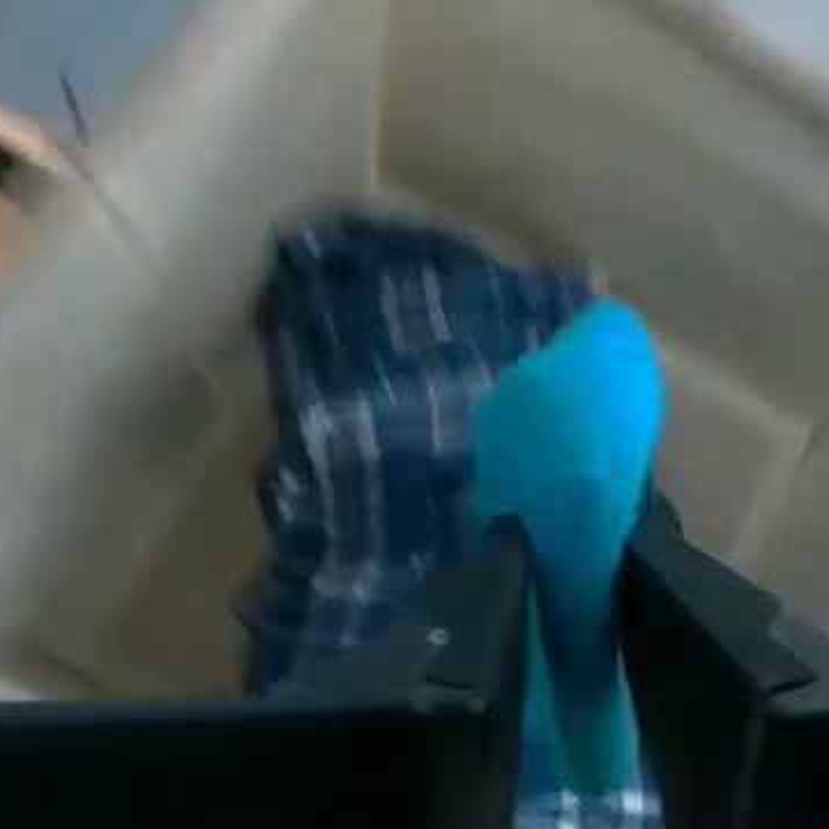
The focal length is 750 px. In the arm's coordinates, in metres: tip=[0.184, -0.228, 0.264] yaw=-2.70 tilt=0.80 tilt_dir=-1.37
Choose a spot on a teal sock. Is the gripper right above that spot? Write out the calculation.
Teal sock: at (569, 579)
Spot straight below the gripper: (586, 544)
Error right in the image ≈ -0.005 m
Error up in the image ≈ -0.006 m
Image right, in the arm's axes = (cos(yaw), sin(yaw)) = (cos(-2.70), sin(-2.70)) = (-0.904, -0.427)
Image up, in the arm's axes = (-sin(yaw), cos(yaw)) = (0.427, -0.904)
Move = error right × image right + error up × image up = -0.005 × (-0.904, -0.427) + (-0.006) × (0.427, -0.904) = (0.002, 0.008) m
Goal = tip + move = (0.184, -0.228) + (0.002, 0.008) = (0.186, -0.220) m
Length of the move = √(0.002² + 0.008²) = 0.008 m
Lined up (within 0.02 m)? 0.008 < 0.02, so yes
